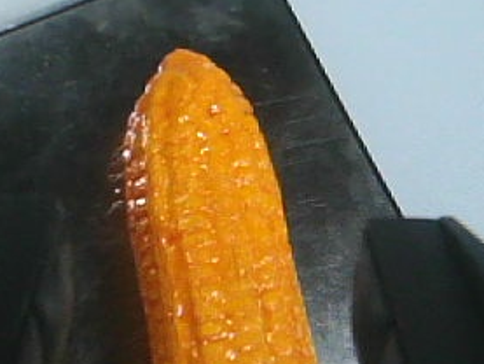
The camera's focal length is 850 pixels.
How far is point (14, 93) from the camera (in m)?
0.24
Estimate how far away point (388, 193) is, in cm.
25.6
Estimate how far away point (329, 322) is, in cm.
24.0
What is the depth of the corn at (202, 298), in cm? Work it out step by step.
Actual size ~ 3.6 cm
Edge pixels: (146, 308), (297, 282)
Size in pixels = sqrt((297 - 146)**2 + (308 - 282)**2) = 153 px
Depth = focal length * actual size / size in pixels = 850 * 3.6 / 153 = 20.0 cm
